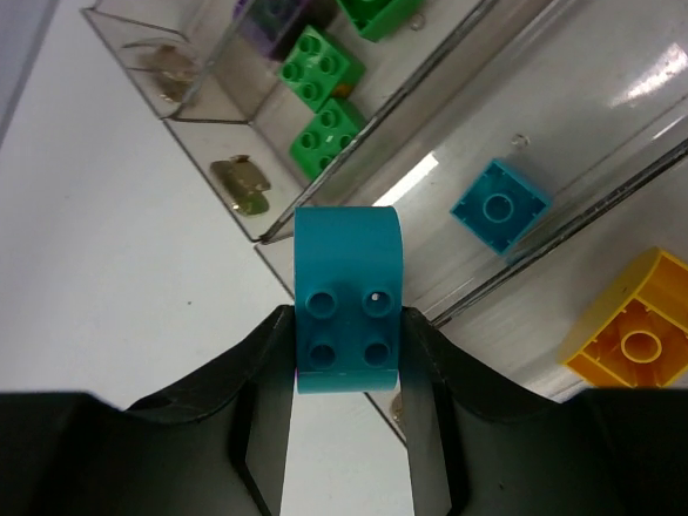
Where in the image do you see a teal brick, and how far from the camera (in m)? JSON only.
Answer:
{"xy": [346, 284], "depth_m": 0.135}

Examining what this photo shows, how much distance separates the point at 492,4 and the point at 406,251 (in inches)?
5.08

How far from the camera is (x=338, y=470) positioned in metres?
0.31

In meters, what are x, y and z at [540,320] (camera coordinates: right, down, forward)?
(0.097, 0.031, 0.227)

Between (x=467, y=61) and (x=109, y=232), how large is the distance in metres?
0.30

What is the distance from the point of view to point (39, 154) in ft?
1.28

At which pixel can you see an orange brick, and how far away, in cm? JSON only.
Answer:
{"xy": [639, 337], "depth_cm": 17.6}

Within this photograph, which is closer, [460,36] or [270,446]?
[270,446]

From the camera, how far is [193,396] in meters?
0.08

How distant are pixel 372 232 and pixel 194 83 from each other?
0.14 m

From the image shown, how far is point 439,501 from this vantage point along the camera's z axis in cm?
7.8

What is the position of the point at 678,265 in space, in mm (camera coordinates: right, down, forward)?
(127, 3, 173)

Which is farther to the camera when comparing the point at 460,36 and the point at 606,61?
the point at 606,61

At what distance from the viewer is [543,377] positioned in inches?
9.16

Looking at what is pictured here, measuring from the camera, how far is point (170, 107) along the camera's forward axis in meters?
0.23

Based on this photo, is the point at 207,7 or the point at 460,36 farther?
the point at 207,7

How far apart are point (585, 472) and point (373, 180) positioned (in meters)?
0.22

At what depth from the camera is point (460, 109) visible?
223 millimetres

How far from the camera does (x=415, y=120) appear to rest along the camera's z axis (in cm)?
23.0
